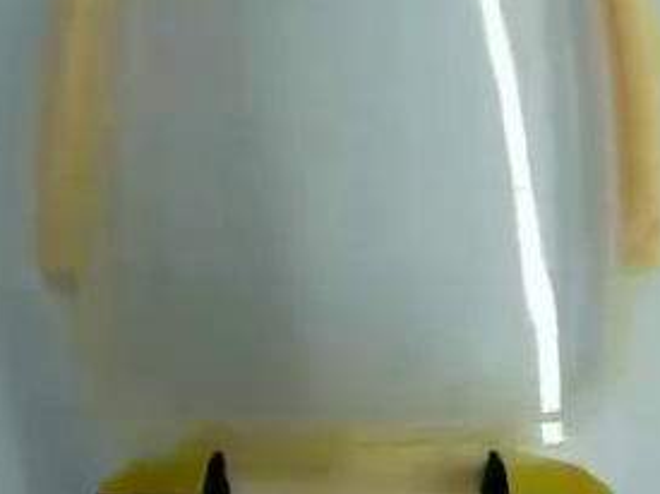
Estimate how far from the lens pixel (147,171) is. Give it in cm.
Approximately 13.2 centimeters.
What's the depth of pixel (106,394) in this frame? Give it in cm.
The camera is 13.3 centimeters from pixel (106,394).
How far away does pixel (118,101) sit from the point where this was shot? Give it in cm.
Approximately 13.3 centimeters.
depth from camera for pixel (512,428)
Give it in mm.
Roughly 127 millimeters from the viewpoint.
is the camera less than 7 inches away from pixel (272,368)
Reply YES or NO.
YES
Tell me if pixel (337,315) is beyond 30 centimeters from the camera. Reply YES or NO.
NO
